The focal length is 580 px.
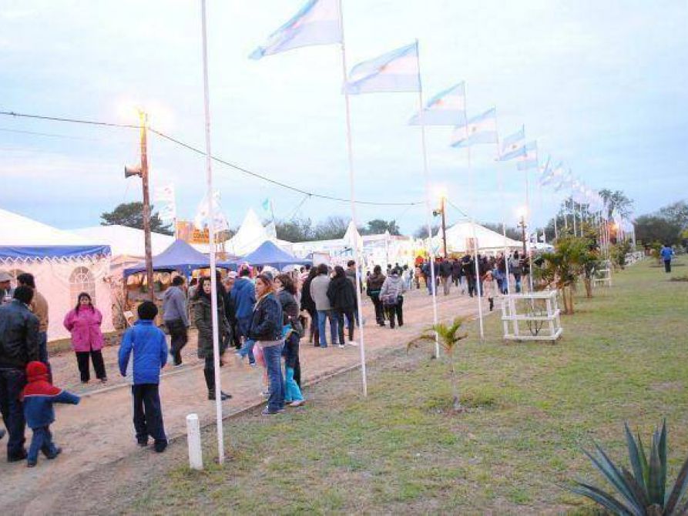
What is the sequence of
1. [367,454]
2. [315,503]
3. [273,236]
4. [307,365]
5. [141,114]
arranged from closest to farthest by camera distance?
1. [315,503]
2. [367,454]
3. [307,365]
4. [141,114]
5. [273,236]

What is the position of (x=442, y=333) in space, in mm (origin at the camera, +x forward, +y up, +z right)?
(7023, -921, 1198)

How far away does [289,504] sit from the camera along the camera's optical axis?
444 cm

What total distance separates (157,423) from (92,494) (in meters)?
1.14

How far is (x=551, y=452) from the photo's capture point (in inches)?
201

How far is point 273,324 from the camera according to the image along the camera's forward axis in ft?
23.2

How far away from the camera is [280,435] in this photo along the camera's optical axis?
20.6 ft

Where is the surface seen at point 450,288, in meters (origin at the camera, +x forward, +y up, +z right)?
(32.78, -1.73, 6.03)

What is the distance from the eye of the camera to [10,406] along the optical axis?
612cm

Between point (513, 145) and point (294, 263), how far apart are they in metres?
10.1

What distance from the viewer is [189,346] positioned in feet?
47.8

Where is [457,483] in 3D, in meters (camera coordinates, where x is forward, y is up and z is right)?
(4.59, -1.79, 0.90)

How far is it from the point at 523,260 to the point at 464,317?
655 inches

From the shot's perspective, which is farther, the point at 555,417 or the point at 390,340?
the point at 390,340

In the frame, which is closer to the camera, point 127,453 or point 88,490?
point 88,490

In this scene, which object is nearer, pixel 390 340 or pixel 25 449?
pixel 25 449

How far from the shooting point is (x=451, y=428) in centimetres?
608

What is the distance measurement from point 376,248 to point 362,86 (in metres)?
26.1

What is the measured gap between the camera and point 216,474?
203 inches

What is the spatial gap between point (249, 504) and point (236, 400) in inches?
147

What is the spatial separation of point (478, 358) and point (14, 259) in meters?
11.9

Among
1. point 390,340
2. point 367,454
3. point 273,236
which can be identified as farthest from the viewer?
point 273,236

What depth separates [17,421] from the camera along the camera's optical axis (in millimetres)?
6107
